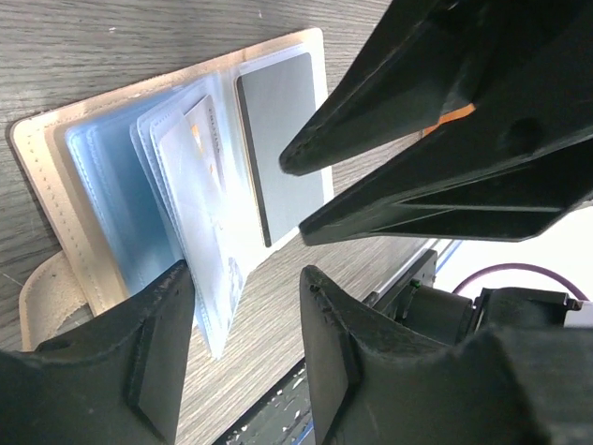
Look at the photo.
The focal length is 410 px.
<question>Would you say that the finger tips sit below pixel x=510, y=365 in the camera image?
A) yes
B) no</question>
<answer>B</answer>
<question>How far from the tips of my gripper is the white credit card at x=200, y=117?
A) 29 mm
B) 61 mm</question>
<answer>B</answer>
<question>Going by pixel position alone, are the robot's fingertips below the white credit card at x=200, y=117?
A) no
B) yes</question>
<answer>B</answer>
